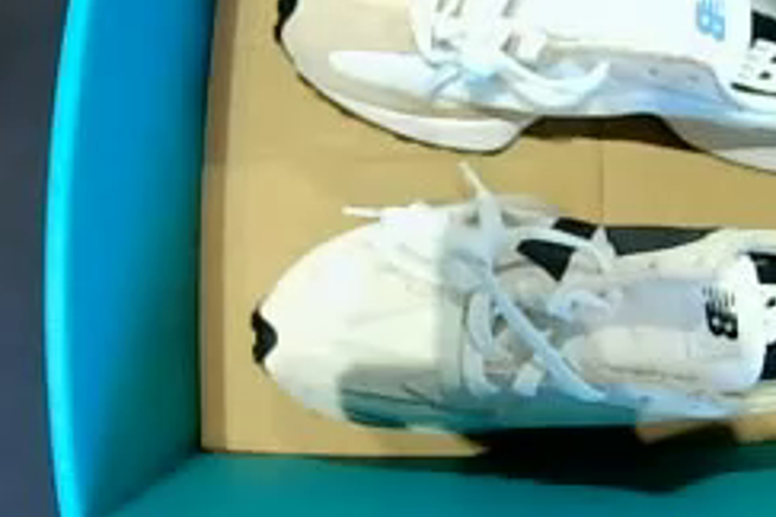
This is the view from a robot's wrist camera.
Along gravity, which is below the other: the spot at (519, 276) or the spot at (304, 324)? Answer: The spot at (304, 324).
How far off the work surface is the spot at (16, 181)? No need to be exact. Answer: 0 cm.
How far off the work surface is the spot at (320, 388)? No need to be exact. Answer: 7 cm.
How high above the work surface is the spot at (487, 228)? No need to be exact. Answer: 9 cm.
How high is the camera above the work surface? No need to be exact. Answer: 34 cm.
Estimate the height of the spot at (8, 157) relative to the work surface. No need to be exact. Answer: 0 cm.
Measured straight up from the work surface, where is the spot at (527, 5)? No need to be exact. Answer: 10 cm.
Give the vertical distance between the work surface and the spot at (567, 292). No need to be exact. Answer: 10 cm.
